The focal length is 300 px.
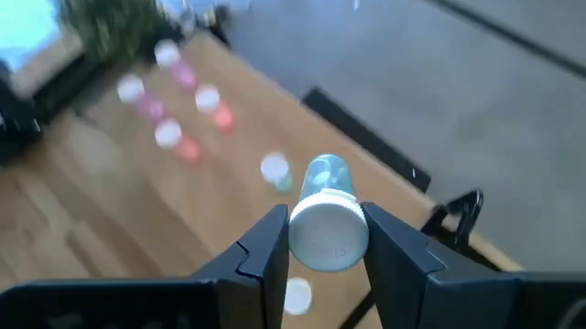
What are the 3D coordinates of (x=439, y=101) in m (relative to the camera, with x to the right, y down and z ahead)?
(0.678, -0.305, 1.420)

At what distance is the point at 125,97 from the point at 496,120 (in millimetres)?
1523

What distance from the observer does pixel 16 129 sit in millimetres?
552

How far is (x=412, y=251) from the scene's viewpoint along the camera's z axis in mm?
69

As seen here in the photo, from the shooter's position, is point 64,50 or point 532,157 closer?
point 64,50

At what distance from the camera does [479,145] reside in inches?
52.36

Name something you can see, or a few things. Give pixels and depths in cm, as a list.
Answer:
- pale green bottle [326,219]: 9.3 cm

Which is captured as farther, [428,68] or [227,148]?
[428,68]

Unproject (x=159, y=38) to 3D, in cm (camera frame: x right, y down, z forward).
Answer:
(-26.7, -24.3, 56.5)

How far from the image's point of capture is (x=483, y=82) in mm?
1436

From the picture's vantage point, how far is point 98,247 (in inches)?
19.45

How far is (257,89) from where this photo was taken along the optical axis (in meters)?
0.393

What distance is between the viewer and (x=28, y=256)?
1.643 feet

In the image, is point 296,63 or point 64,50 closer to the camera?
point 64,50

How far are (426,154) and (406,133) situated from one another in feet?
0.434

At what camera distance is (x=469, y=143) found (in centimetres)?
133.7

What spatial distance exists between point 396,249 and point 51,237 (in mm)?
636

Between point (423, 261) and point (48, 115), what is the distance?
0.744m
